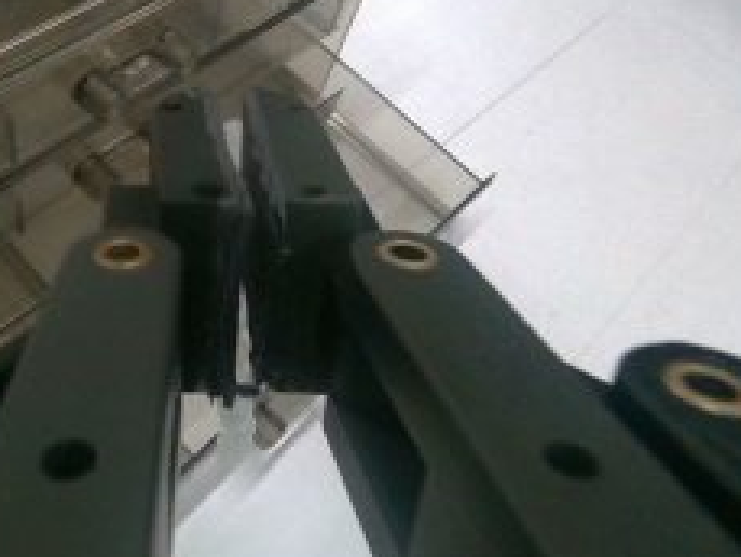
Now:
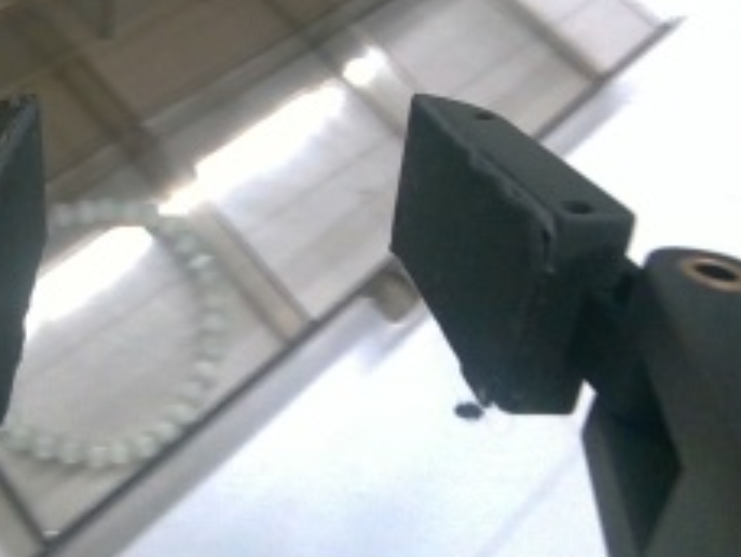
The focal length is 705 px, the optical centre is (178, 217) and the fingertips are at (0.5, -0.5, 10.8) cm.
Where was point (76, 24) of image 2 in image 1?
[3, 223]
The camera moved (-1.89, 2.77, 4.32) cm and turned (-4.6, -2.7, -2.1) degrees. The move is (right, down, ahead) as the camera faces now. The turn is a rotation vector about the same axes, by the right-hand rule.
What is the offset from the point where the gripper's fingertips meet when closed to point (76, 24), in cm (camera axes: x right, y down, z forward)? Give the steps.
In image 1: (3, 223)
Lens distortion: small
With the camera's turn undone = (3, 223) rotated by (4.6, 2.7, 2.1) degrees = (38, 161)
Disparity in y = 161 − 24 = 137 px
Pixels from centre = 161 − 217 = -56 px
Depth = (focal length × move down − pixels from centre × move ahead) / disparity = (705 × 2.77 − (-56) × 4.32) / 137 = (1952.85 − (-241.92)) / 137 = 2194.77 / 137 = 16.0 cm
Right of the camera = (x − centre x) × depth / focal length = (76 − 178) × 16.0 / 705 = -2.3 cm
Down from the camera = (y − centre y) × depth / focal length = (24 − 217) × 16.0 / 705 = -4.4 cm
From the fingertips = (right, down, depth) − fingertips = (-2.3, -4.4, 16.0) − (0.5, -0.5, 10.8) = (-2.8, -3.9, 5.2) cm
Between the fingers? no
